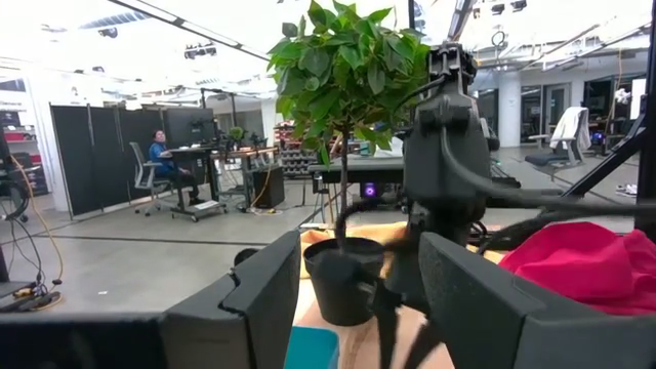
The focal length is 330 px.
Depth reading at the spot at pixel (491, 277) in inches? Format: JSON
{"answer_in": 2.8}
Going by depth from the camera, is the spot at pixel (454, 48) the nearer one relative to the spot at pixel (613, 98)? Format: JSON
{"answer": true}
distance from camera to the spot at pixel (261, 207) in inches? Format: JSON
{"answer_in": 176.9}
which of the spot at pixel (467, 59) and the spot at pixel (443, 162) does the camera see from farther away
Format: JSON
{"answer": "spot at pixel (467, 59)"}
